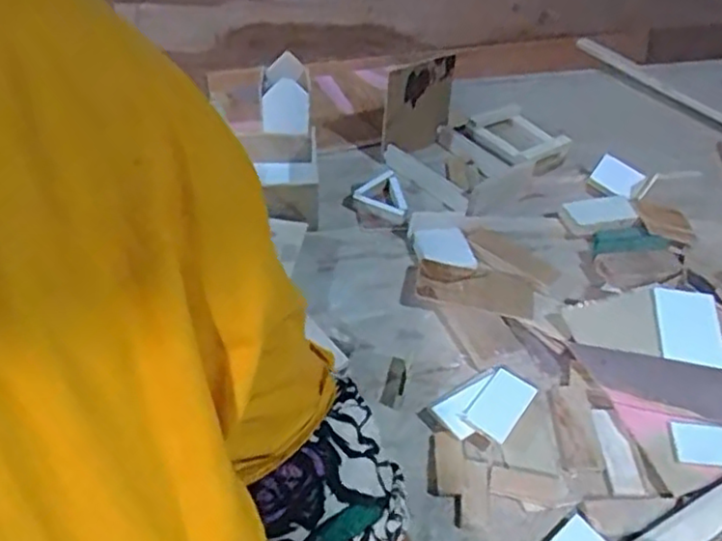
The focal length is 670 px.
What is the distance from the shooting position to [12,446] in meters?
0.179

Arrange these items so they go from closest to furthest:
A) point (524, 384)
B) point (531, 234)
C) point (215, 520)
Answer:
point (215, 520) → point (524, 384) → point (531, 234)

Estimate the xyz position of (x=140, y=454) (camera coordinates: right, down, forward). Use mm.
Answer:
(-67, 56, 206)

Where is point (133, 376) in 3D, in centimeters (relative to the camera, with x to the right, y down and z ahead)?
(-6.8, 3.2, 20.3)

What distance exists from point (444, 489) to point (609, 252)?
38.1 cm

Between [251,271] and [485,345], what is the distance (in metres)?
0.513

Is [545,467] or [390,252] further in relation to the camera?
[390,252]

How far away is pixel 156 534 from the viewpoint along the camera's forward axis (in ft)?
0.687

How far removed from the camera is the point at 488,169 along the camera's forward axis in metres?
0.942

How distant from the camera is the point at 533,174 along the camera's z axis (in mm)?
917

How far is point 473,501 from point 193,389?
1.423 ft

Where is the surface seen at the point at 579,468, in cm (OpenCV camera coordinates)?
(20.0, 18.1, 61.8)

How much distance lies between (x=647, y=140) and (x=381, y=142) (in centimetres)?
52.0

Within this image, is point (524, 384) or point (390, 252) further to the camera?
point (390, 252)

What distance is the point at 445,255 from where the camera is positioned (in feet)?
2.666

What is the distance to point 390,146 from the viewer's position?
0.947m

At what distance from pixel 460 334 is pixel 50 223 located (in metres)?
0.581

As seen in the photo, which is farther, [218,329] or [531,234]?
[531,234]

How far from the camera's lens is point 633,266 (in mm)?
791

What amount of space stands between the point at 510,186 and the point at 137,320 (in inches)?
30.29

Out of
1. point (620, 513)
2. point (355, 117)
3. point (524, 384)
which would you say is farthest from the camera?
point (355, 117)

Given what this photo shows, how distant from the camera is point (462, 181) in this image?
932 mm

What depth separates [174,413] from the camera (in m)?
0.213
